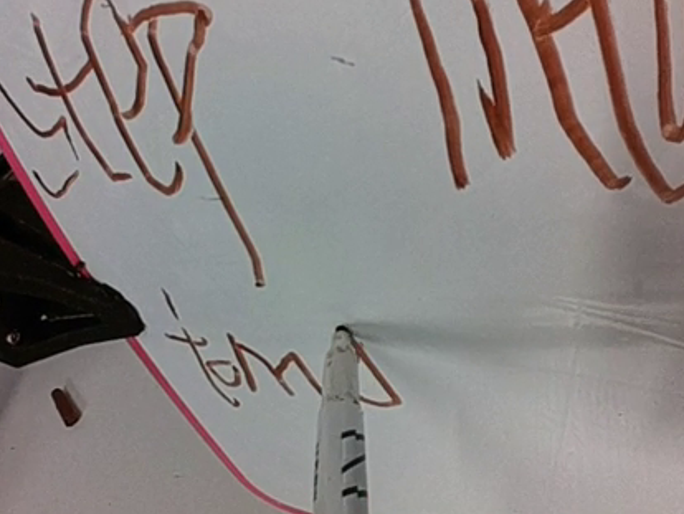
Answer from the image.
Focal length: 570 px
Guess how far the white marker at (339, 447) is from the lens. (in metres) A rough figure will do. Leave out the unit.
Answer: 0.11
What depth would a depth sensor at the camera report for the surface at (261, 470)? (in metres) A rough figure will do. Leave out the unit.
Answer: 0.25
Out of the surface at (185, 139) and the surface at (235, 316), which one is the farther away?
Answer: surface at (235, 316)
I'd like the distance from the camera to the surface at (202, 290). (in metres) A rough figure will do. Leave out the unit.
Answer: 0.17
Can you tell if the surface at (194, 55) is closer to the camera than the surface at (169, 288)? Write 1 for yes and 0 for no.
Answer: 1
Where along the depth axis is the surface at (584, 455), counting from the camera? (in metres) A rough figure will do. Leave out the unit.
Answer: 0.14
